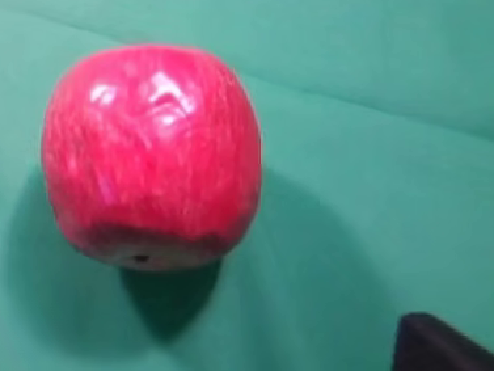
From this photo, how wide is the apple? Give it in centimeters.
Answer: 7.1
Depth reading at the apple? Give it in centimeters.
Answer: 19.7
